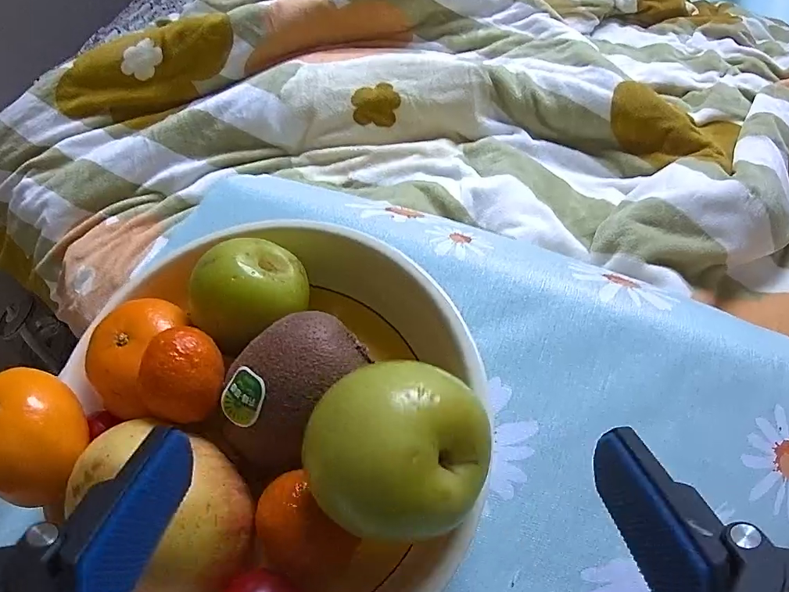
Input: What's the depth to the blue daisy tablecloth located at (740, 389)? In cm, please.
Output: The blue daisy tablecloth located at (740, 389) sits about 17.0 centimetres away.
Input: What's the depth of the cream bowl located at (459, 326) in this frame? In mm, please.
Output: That's 173 millimetres.
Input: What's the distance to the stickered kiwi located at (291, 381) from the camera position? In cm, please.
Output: 15.6 centimetres.
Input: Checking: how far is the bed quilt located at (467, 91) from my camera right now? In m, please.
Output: Somewhere near 0.553 metres.
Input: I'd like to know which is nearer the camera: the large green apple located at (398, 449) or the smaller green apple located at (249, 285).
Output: The large green apple is closer.
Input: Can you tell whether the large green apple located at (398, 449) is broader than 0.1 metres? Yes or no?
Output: No
